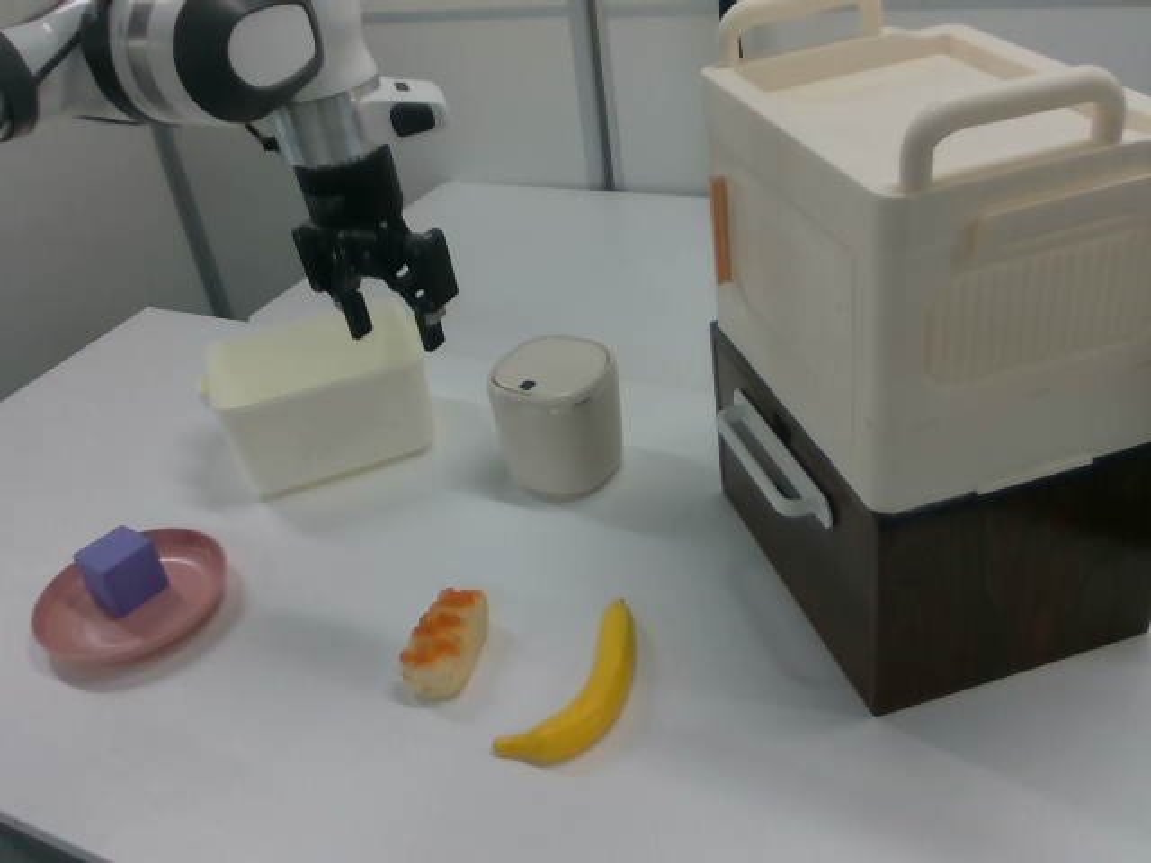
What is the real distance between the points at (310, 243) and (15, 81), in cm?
26.1
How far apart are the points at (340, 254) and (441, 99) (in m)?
0.152
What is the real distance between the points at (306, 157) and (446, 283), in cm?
14.5
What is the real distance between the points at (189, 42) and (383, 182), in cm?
19.1
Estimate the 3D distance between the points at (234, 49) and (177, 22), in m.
0.036
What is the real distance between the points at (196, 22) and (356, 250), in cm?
23.9
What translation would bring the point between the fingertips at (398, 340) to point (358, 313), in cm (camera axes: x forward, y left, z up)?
0.9, 3.5, 2.4
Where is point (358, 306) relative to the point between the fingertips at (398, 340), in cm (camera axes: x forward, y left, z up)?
0.7, 3.5, 3.0
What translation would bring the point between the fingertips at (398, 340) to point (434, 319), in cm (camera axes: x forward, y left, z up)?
-4.4, -3.6, 1.4
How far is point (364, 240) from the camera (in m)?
0.864
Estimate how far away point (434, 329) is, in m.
0.889
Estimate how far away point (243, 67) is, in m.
0.689
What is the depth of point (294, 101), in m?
0.777
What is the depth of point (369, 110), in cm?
79.0
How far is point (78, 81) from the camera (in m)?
0.728
